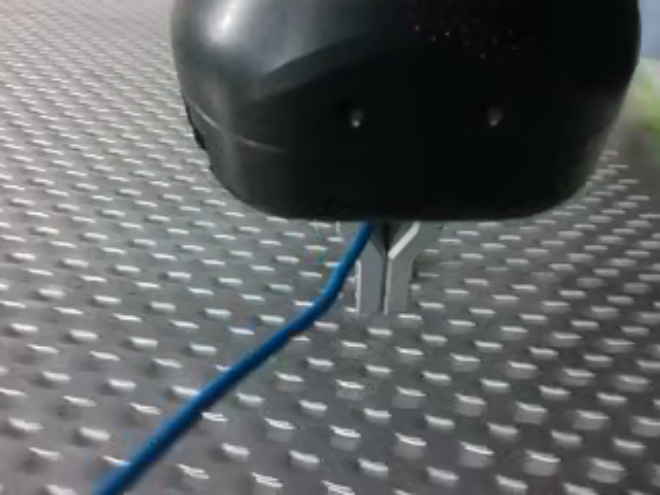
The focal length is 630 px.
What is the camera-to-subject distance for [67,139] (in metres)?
0.337

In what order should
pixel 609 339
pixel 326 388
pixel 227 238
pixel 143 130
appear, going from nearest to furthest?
pixel 326 388, pixel 609 339, pixel 227 238, pixel 143 130

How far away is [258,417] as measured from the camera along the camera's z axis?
0.618 ft

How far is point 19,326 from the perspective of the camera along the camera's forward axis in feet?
0.695

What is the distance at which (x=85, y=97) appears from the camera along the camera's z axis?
1.270 ft

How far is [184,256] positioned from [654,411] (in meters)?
0.182

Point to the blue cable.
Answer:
[234, 376]

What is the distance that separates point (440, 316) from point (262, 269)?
2.89 inches

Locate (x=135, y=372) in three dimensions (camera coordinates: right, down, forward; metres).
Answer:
(-0.062, 0.040, 0.199)

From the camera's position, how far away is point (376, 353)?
0.218 metres

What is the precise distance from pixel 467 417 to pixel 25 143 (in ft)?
0.863

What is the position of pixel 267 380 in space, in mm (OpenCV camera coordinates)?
(-20, 43, 202)

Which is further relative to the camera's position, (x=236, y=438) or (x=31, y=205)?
(x=31, y=205)

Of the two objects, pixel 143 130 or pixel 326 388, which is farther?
pixel 143 130

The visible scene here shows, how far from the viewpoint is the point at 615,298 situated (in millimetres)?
261

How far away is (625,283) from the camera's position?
0.888 ft

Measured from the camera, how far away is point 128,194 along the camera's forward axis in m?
0.294

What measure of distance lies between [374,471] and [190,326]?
84mm
